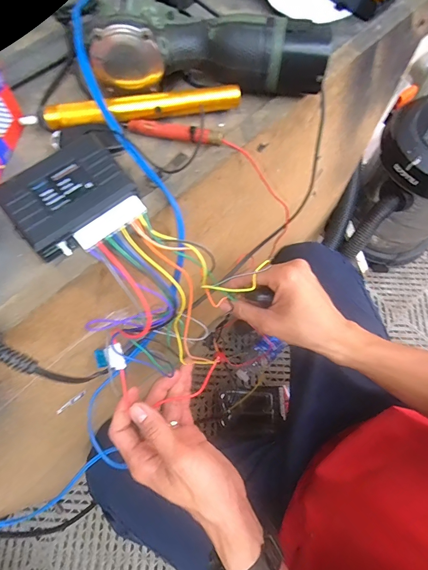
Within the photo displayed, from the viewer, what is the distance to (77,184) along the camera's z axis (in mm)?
252

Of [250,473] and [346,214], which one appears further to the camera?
[346,214]

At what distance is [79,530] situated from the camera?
743 millimetres

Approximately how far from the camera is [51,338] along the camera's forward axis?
0.282m

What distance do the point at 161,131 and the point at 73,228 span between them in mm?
117

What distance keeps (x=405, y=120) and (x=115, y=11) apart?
62.0cm

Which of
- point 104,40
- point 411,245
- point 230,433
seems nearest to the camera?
point 104,40

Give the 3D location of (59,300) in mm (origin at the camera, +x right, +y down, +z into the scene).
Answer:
(-109, 11, 249)

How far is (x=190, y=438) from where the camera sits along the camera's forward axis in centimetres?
38.0

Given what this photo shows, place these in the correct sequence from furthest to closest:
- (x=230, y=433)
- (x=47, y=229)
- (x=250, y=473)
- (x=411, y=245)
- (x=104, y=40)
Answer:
(x=411, y=245), (x=230, y=433), (x=250, y=473), (x=104, y=40), (x=47, y=229)

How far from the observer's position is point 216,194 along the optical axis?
0.329m

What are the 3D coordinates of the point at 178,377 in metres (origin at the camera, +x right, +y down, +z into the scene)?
(-0.038, 0.099, 0.377)

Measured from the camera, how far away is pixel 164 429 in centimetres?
32.5

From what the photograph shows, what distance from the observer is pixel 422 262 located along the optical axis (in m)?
1.026

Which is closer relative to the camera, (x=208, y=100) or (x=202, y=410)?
(x=208, y=100)

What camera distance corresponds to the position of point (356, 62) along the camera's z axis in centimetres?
36.0

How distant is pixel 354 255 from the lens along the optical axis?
0.972 meters

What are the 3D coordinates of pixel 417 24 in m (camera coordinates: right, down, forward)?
(0.240, -0.308, 0.416)

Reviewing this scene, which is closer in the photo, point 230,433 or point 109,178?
point 109,178

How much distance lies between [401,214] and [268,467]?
24.48 inches

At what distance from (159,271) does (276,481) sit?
427mm

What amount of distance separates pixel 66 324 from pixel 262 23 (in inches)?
11.30
